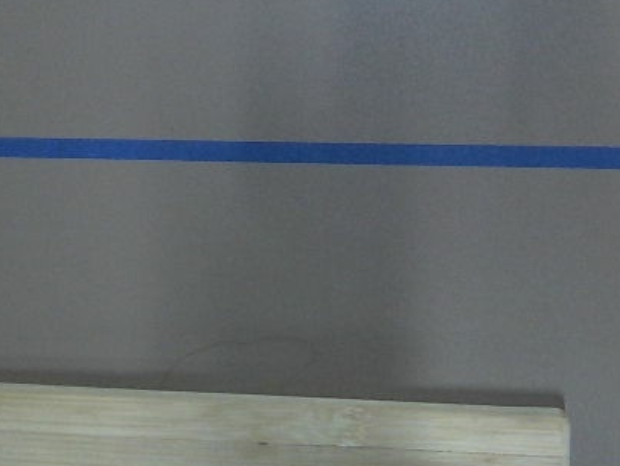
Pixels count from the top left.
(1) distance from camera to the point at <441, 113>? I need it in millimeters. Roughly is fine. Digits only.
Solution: 330
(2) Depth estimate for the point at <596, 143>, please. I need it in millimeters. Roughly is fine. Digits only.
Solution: 318
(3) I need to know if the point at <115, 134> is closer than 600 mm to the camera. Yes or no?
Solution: yes
